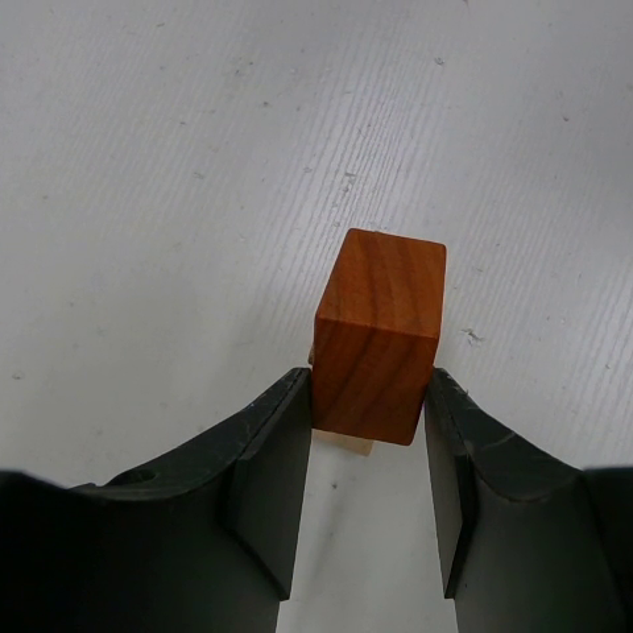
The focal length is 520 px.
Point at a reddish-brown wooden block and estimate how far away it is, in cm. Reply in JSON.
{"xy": [377, 319], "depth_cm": 12.6}
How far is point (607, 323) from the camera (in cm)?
22.6
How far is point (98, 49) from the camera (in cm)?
23.7
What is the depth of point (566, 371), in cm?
22.4
